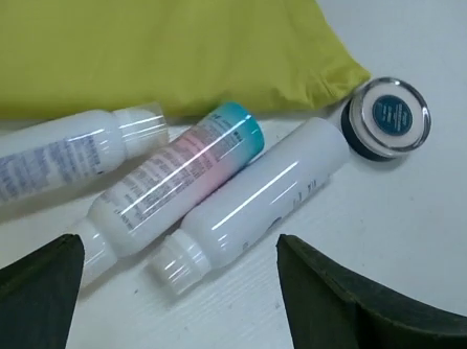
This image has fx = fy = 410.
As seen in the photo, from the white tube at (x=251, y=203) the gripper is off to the left.
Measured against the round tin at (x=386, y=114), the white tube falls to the left in the image.
